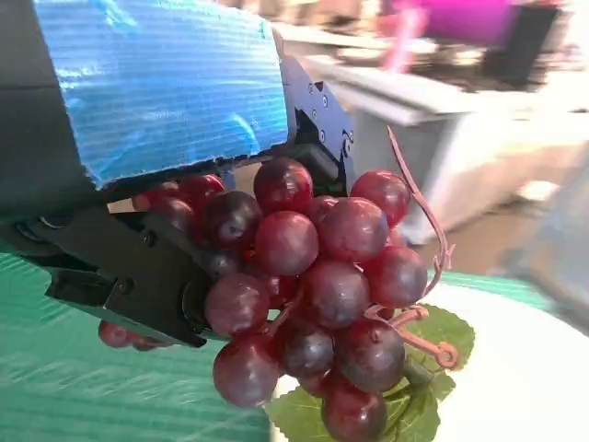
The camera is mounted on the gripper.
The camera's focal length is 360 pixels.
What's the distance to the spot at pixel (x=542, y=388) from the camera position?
274 millimetres
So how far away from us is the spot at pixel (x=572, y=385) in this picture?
269 millimetres
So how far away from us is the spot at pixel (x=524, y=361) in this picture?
290 millimetres
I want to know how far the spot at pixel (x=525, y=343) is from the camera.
297 millimetres
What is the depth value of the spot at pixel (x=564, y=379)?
273 millimetres
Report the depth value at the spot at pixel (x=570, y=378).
272 millimetres
